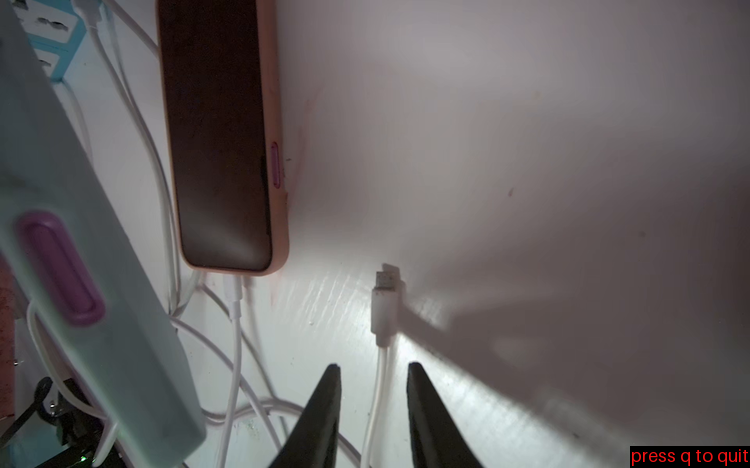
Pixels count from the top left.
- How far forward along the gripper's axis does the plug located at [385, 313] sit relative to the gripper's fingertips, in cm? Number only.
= 2.2
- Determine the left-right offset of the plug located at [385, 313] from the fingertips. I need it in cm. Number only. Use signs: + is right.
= 0.6
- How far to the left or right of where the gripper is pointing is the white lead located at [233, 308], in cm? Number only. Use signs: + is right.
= -8.2
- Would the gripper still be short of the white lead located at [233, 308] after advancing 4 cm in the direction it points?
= Yes.
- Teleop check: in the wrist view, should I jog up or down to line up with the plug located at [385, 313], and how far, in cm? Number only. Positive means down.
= -0.9
